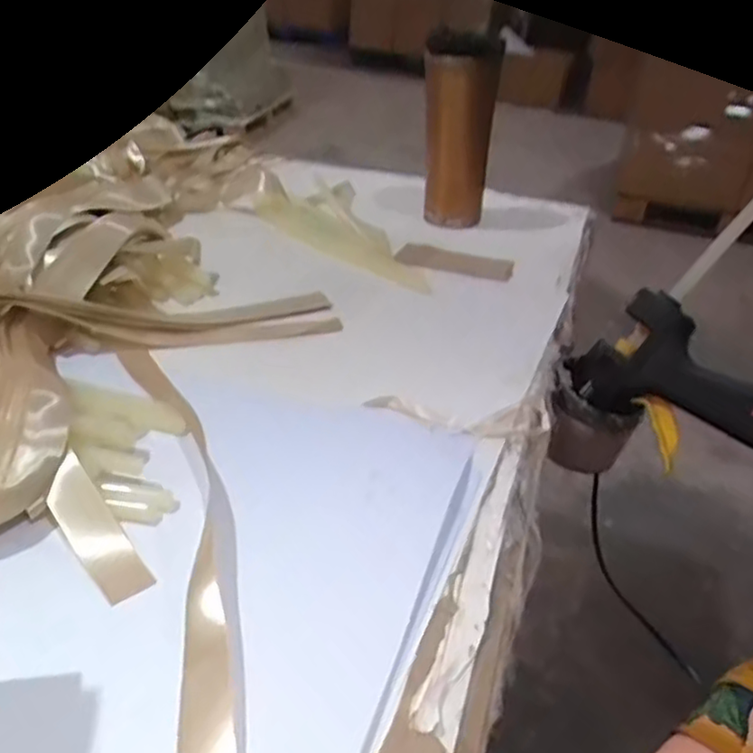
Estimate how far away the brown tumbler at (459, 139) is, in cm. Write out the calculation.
Endpoints: (467, 31), (439, 225)
Physical size ≈ 21.5 cm
Size in the image = sqrt((467 - 439)^2 + (225 - 31)^2) = 196 px
Focal length ≈ 690 px
Distance = focal length * physical size / size in the image = 690 * 21.5 / 196 = 75.7 cm
